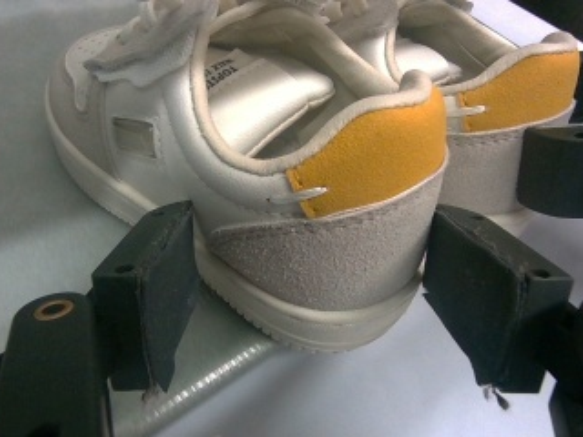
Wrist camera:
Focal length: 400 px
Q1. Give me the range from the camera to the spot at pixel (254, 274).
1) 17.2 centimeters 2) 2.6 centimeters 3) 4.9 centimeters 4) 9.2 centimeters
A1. 4

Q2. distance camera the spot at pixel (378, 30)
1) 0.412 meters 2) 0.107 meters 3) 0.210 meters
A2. 2

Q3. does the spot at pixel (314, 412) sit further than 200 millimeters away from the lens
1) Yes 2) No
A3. 2

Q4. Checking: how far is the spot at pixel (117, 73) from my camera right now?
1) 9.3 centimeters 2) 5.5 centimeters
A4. 1

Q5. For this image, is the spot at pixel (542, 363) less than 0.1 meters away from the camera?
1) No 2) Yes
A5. 2

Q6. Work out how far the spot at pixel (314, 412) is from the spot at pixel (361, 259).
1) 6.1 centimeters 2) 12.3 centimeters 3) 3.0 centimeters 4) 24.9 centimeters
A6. 1

